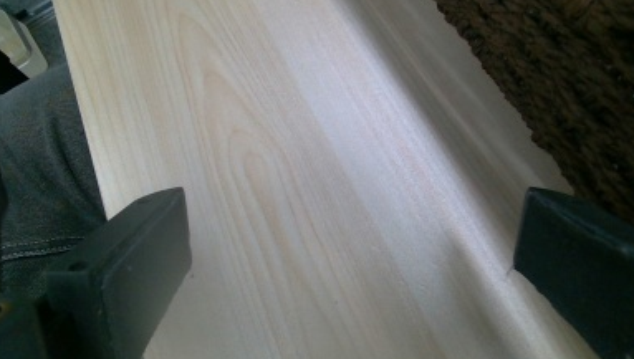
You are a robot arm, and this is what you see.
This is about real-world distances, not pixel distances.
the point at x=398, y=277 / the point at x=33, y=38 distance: 145.9 cm
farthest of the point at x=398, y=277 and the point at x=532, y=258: the point at x=398, y=277
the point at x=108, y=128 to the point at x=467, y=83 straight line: 17.3 cm
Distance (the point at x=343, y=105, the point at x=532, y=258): 9.8 cm
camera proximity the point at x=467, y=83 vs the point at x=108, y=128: the point at x=467, y=83
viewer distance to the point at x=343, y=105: 16.0 cm
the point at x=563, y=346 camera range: 11.9 cm
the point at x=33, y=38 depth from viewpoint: 114.3 cm
